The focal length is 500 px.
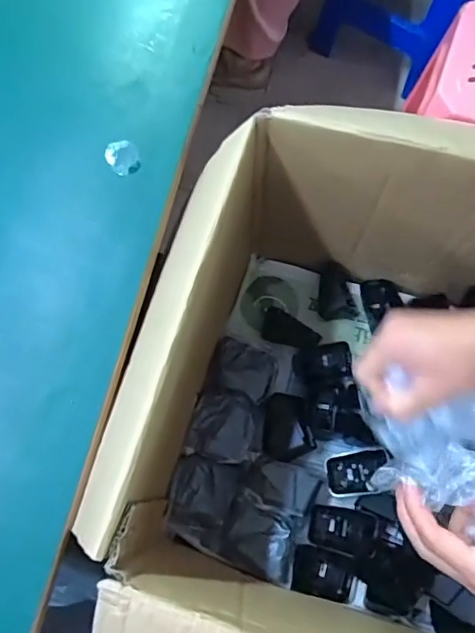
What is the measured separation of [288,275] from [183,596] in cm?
40.9

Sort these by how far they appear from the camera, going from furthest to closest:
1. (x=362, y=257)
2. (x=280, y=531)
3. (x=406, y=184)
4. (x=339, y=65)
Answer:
(x=339, y=65) > (x=362, y=257) > (x=280, y=531) > (x=406, y=184)

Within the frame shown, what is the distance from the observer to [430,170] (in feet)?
1.36

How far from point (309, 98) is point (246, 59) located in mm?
225

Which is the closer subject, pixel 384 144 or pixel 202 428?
pixel 384 144

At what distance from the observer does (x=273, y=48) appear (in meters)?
1.40

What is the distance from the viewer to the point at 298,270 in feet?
2.09

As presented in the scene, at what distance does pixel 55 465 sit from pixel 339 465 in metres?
0.34

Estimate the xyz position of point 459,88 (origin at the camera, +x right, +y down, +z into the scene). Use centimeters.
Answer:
(37.3, -38.2, 83.6)

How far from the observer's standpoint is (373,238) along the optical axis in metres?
0.54

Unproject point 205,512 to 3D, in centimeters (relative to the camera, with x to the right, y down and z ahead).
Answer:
(-3.2, 19.8, 50.3)

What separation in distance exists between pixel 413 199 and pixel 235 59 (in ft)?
3.70

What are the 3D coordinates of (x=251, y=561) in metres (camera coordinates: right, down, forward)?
(0.014, 0.238, 0.484)

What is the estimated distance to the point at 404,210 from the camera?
47.6cm

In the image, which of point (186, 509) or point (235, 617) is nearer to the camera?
point (235, 617)

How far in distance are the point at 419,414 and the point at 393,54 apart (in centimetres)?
132.9

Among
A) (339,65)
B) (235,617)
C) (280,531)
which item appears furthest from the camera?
(339,65)

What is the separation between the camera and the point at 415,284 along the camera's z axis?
24.25 inches

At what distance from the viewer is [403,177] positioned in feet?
1.43

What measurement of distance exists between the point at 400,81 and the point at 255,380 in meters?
1.25

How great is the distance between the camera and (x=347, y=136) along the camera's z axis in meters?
0.41

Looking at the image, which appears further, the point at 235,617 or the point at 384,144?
the point at 384,144

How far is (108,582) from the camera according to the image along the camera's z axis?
0.972ft
